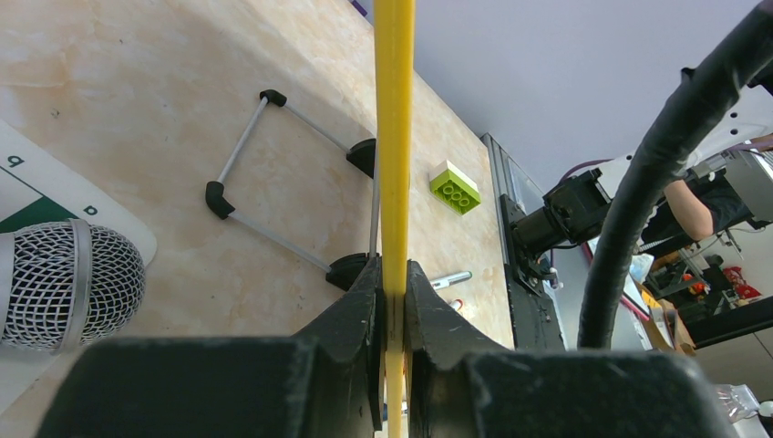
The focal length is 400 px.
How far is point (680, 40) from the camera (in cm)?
69.2
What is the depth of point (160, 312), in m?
0.20
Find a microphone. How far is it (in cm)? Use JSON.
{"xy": [71, 264], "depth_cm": 14.2}
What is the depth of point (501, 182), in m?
0.75
